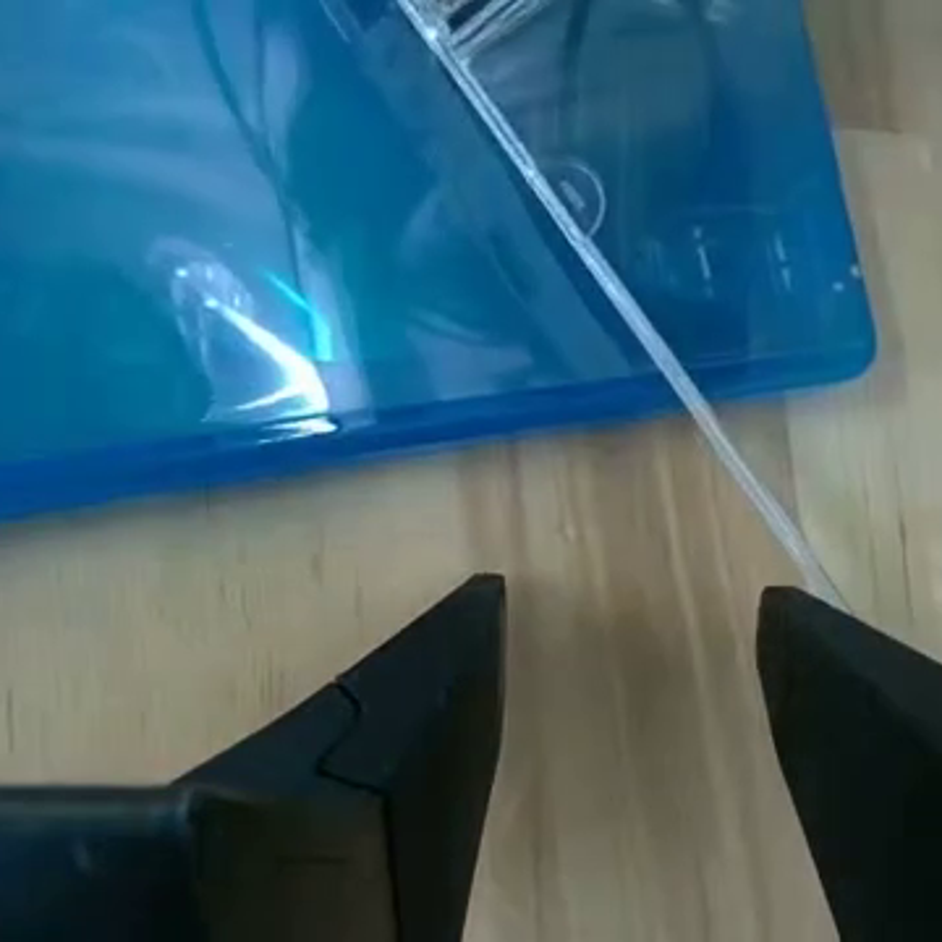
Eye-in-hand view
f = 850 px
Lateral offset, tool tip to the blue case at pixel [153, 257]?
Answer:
Left: 0.059 m
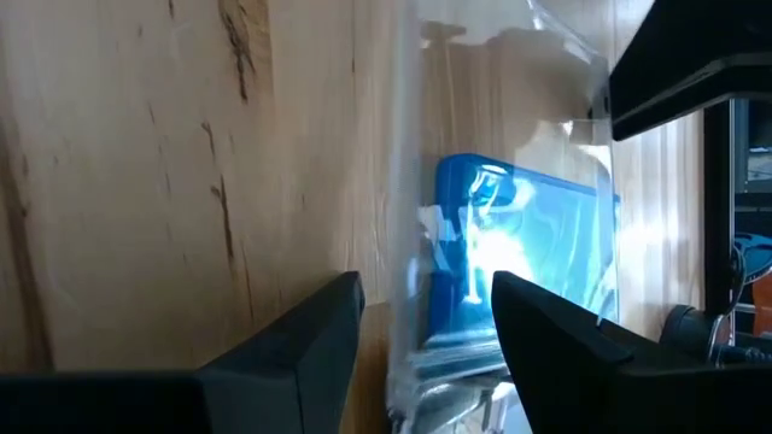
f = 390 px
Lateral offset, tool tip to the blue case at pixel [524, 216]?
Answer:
Right: 0.040 m
